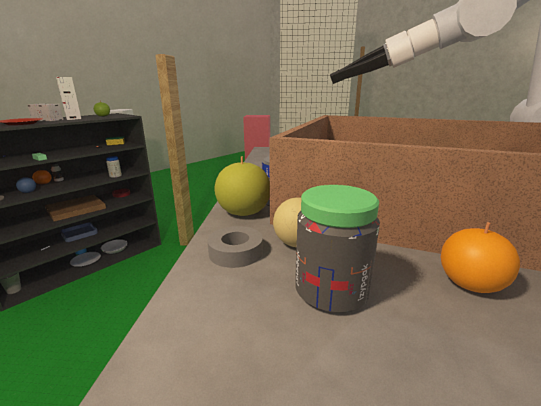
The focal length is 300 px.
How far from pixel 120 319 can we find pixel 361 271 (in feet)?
4.640

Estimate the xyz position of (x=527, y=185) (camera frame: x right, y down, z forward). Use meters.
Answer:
(0.251, -0.017, 0.297)

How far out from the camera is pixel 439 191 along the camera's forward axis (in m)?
0.329

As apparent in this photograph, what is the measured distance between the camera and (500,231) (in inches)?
12.59

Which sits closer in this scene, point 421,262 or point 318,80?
point 421,262

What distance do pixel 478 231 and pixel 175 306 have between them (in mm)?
284

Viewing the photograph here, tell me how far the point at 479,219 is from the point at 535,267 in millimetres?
75

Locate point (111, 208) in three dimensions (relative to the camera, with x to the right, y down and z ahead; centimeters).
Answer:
(-89.0, 2.8, 170.0)

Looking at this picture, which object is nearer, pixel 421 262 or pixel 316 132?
pixel 421 262

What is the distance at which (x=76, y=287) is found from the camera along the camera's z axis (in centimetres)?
156.6

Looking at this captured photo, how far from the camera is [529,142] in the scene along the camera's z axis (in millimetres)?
516

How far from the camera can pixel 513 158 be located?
0.965 feet

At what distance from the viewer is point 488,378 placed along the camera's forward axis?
0.204 meters

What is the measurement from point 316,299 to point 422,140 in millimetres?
451

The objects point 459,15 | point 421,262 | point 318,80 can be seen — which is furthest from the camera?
point 318,80

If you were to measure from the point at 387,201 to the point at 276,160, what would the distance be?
0.143m

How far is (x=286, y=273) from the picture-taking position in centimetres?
31.8

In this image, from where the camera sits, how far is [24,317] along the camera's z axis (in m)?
1.369

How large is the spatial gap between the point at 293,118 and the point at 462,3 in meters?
1.977

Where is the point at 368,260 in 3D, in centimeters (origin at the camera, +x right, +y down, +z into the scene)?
(7.9, 4.6, 24.5)

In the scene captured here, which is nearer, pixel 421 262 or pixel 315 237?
pixel 315 237

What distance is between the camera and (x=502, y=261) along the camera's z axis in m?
0.257

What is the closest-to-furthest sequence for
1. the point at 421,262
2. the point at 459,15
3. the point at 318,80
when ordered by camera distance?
the point at 421,262 → the point at 459,15 → the point at 318,80
